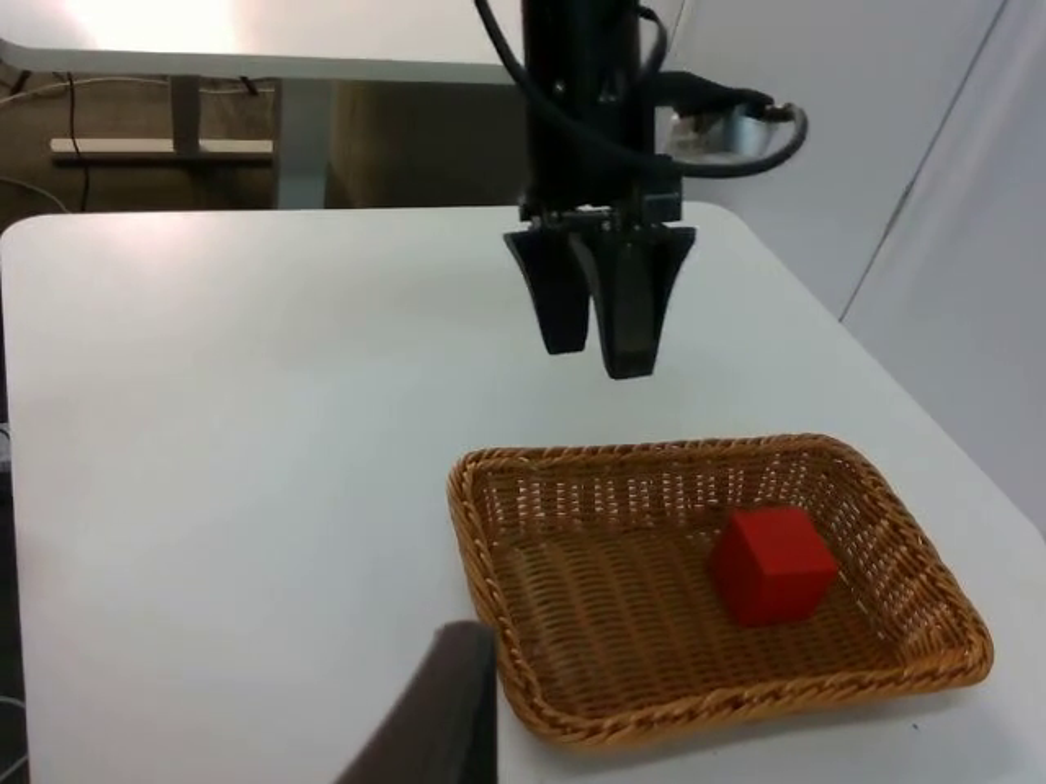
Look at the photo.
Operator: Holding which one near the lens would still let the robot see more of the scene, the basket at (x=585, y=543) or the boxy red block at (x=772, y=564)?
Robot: The boxy red block
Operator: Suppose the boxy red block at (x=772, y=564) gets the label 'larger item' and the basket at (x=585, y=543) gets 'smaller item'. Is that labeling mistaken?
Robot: Yes
